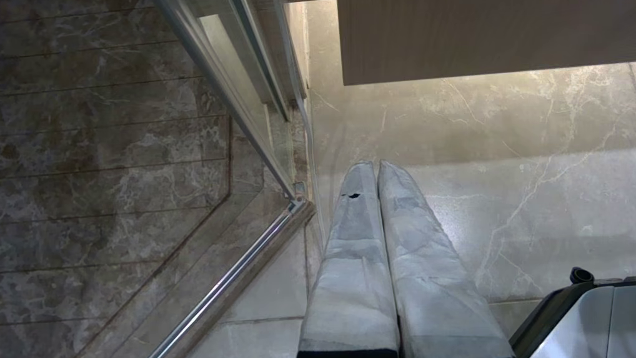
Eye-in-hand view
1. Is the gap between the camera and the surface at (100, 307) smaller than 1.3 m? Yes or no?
yes
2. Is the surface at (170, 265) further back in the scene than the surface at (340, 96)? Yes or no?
no
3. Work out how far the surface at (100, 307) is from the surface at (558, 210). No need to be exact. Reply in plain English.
roughly 0.74 m
